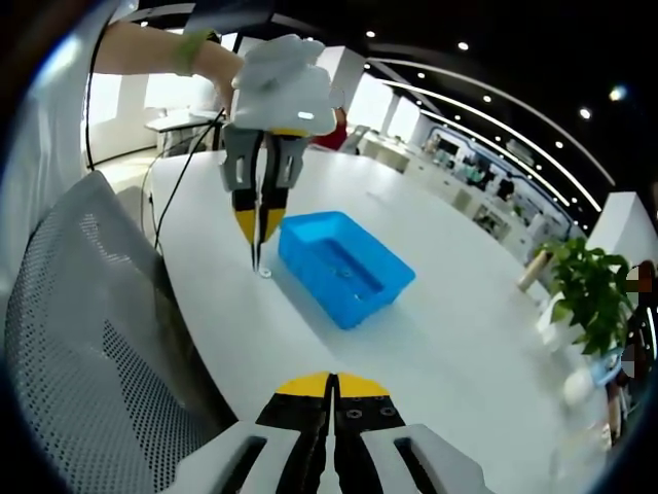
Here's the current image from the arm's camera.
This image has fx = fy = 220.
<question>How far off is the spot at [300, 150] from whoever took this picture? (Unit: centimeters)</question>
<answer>Roughly 18 centimeters from the viewpoint.</answer>
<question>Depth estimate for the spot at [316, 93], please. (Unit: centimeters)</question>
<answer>Maybe 11 centimeters.</answer>
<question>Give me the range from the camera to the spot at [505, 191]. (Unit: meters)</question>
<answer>It's 3.36 meters away.</answer>
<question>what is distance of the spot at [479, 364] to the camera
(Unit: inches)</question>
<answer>Looks like 10 inches.</answer>
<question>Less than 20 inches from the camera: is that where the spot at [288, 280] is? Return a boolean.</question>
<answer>True</answer>
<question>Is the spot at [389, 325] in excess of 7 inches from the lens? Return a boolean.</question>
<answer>True</answer>
